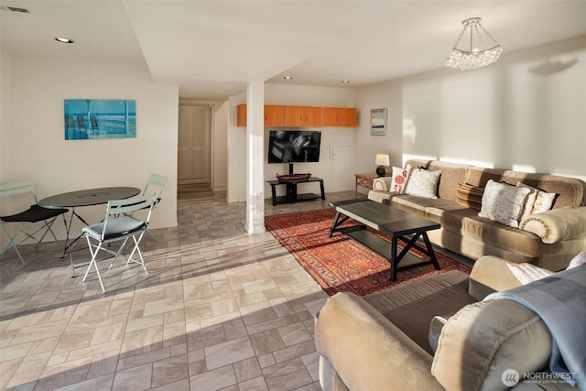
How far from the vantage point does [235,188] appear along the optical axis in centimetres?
655

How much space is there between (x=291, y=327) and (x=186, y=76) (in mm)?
3389

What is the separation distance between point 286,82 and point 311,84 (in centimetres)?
62

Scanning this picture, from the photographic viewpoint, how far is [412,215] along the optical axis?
3.53 meters

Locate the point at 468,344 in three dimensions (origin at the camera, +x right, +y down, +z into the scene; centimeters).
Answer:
(50, 43, 86)

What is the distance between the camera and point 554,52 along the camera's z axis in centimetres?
351

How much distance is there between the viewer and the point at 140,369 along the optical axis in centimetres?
189

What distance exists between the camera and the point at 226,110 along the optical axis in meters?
7.60

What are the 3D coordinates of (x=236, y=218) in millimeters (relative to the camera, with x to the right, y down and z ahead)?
(-994, 404, 5328)

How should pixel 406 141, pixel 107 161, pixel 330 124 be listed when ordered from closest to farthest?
pixel 107 161 < pixel 406 141 < pixel 330 124

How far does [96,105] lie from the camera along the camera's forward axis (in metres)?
4.21

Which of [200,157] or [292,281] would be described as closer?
[292,281]

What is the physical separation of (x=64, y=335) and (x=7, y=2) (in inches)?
104

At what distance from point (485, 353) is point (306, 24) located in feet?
7.20

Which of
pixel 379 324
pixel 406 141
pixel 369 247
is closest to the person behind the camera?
pixel 379 324

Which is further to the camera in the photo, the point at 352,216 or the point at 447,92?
the point at 447,92

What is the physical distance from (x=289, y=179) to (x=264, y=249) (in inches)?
106

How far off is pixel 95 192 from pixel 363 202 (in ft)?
11.4

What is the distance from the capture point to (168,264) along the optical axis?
11.3 feet

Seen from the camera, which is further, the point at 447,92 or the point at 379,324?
the point at 447,92

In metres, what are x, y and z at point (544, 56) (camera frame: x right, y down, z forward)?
(3.00, -1.66, 3.60)

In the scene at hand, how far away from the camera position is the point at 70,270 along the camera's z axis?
10.7ft

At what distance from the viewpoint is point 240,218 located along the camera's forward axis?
5.33 m
